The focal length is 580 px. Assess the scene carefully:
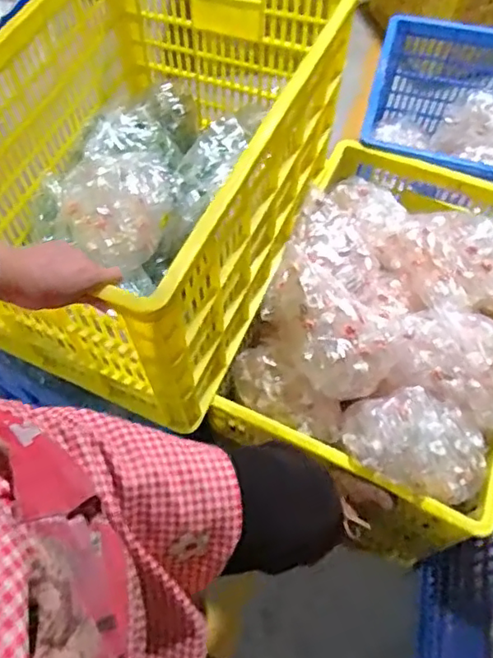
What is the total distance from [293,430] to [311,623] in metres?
0.45

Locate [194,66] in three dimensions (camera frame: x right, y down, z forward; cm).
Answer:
(-10.2, -50.6, 105.3)

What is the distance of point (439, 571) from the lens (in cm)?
113.7

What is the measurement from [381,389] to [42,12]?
78.3cm

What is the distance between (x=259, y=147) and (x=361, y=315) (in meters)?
0.33

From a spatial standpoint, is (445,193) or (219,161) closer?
(219,161)

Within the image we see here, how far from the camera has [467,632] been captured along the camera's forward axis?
0.96 metres

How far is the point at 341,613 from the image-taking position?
3.831ft

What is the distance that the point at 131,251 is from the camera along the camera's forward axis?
815 mm

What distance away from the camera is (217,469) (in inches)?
22.32

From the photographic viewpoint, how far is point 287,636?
1.16 meters

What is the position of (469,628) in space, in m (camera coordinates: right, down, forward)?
(0.324, 0.439, 0.965)

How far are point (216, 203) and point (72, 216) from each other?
321mm

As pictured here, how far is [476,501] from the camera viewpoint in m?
0.92

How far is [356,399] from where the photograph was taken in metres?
0.93

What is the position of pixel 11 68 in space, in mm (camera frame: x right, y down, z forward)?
(-354, -393, 796)

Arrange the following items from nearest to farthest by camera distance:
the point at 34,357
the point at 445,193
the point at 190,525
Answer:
the point at 190,525
the point at 34,357
the point at 445,193

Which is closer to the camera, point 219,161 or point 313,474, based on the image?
point 313,474

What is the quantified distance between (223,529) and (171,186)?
1.628 feet

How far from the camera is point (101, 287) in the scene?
1.870ft

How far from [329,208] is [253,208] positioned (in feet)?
0.91

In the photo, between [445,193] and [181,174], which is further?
[445,193]

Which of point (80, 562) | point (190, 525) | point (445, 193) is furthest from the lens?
point (445, 193)
